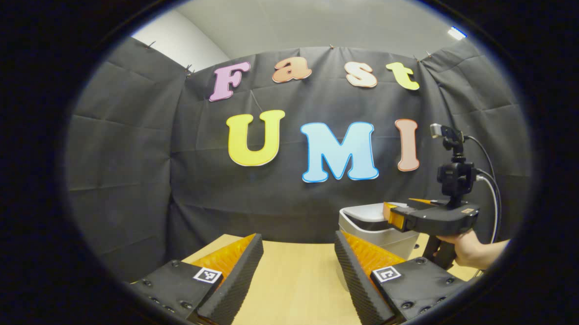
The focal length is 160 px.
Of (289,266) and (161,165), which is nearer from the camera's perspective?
(289,266)

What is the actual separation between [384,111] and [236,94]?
0.975 metres

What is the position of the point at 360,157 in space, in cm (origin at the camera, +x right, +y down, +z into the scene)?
(37.6, -3.5, 77.1)

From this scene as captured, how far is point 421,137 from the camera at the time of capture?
76.2cm

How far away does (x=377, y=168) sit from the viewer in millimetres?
768

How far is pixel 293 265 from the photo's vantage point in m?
0.537

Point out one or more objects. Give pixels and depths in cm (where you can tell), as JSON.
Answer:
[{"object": "worktop", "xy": [297, 281], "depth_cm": 41.9}, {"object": "bin", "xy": [371, 227]}]

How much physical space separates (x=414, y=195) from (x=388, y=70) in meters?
1.051

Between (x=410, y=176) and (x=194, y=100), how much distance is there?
5.437 feet

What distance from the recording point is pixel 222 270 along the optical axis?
7.3 centimetres

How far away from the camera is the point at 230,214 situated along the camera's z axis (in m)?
0.839

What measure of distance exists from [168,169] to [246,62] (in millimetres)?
1136

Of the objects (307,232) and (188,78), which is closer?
(307,232)

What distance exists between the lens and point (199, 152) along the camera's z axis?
0.921m

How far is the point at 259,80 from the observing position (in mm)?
942

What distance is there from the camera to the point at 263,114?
0.881 m

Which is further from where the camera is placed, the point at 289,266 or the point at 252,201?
the point at 252,201

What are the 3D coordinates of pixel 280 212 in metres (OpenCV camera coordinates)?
(-0.049, 0.303, 0.807)
